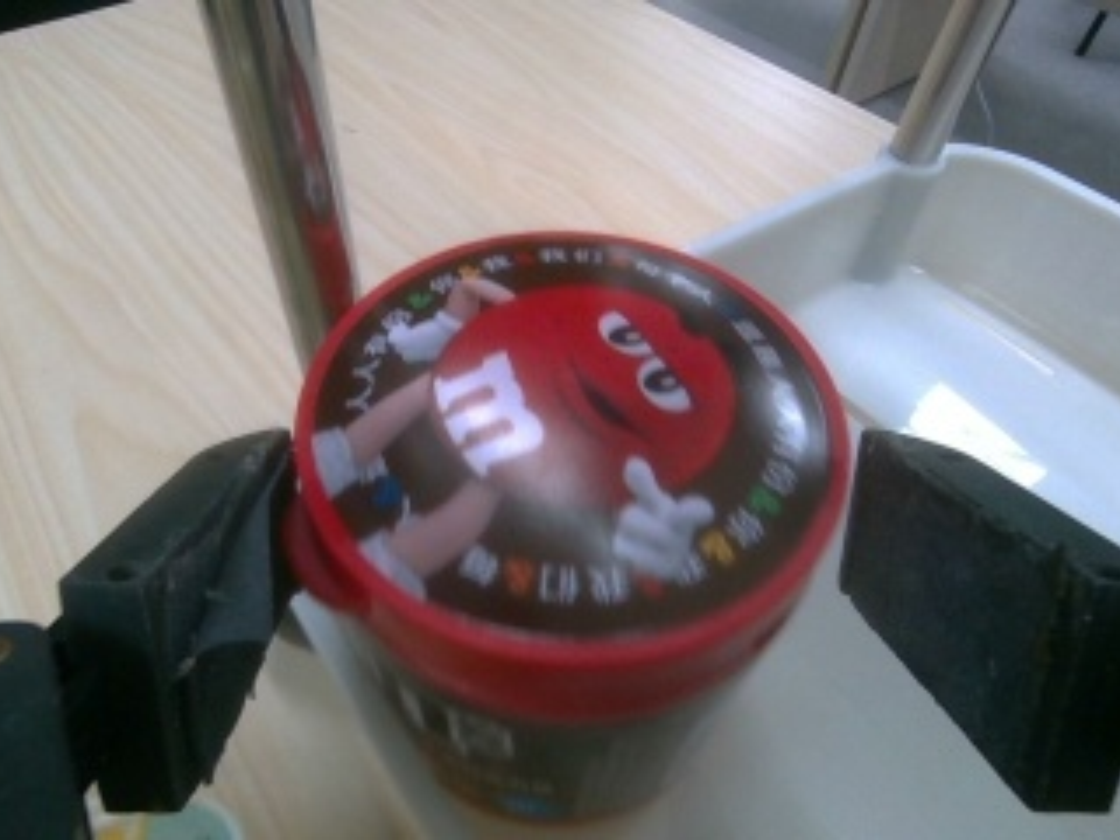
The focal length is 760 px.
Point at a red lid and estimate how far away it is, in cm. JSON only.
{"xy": [572, 446], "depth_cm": 8.2}
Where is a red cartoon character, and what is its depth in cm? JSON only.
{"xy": [572, 393], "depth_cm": 8.6}
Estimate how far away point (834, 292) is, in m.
0.214
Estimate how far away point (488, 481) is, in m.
0.079
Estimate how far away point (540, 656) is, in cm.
6.7
